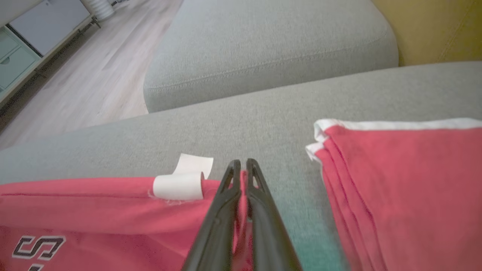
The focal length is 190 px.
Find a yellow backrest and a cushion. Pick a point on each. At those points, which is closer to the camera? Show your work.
Yellow backrest: pixel (435, 25), depth ≈ 27.8 cm
Cushion: pixel (243, 46), depth ≈ 37.0 cm
Comparison: 27.8 < 37.0
Closer to the camera: yellow backrest
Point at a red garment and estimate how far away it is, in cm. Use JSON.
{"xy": [402, 168], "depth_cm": 10.7}
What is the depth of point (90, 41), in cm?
198.9
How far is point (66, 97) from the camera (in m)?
1.338
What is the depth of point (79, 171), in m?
0.246
